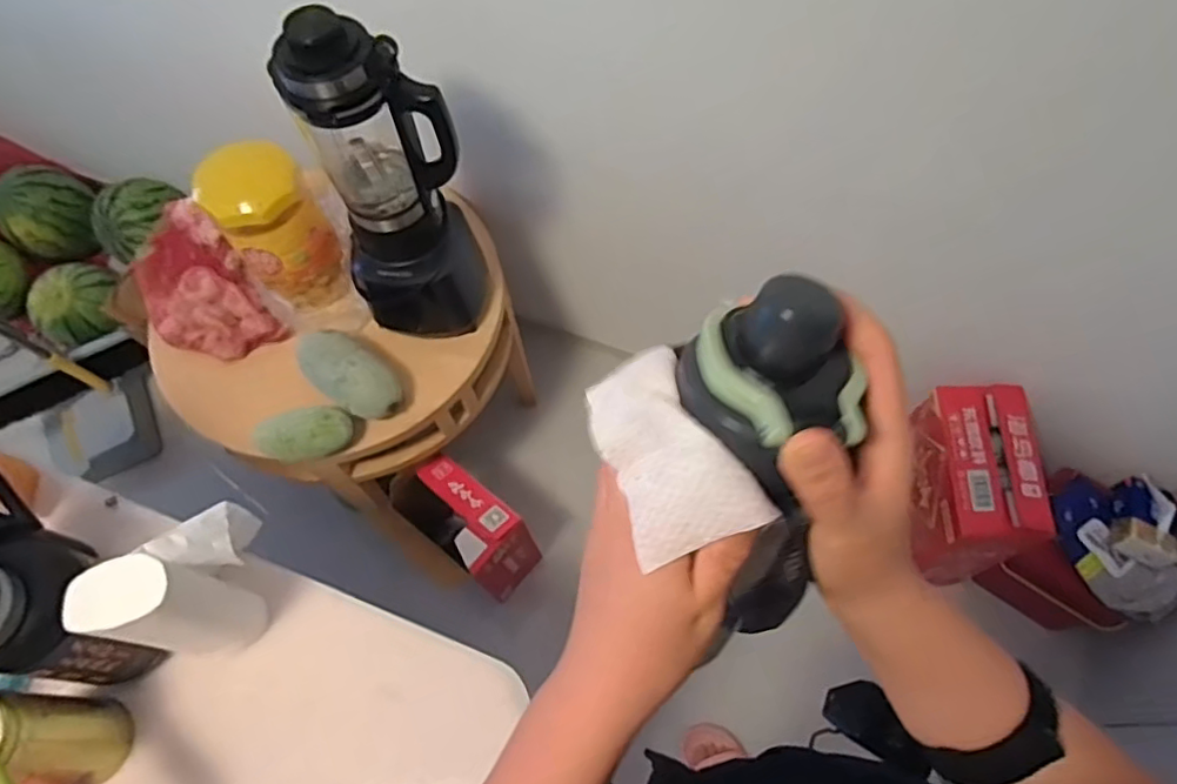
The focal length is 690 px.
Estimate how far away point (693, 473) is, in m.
0.27
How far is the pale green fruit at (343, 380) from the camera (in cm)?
104.4
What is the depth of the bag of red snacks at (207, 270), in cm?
113.4
